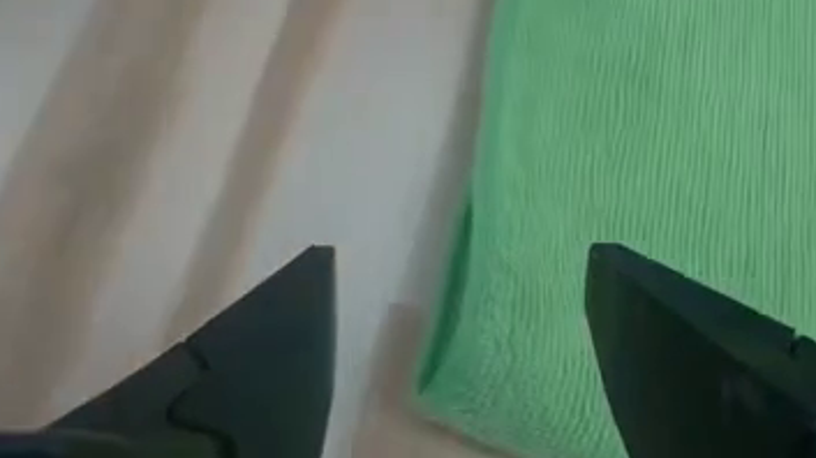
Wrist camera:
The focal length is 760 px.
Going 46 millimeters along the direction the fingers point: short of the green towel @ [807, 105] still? yes
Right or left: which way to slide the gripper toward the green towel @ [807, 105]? right
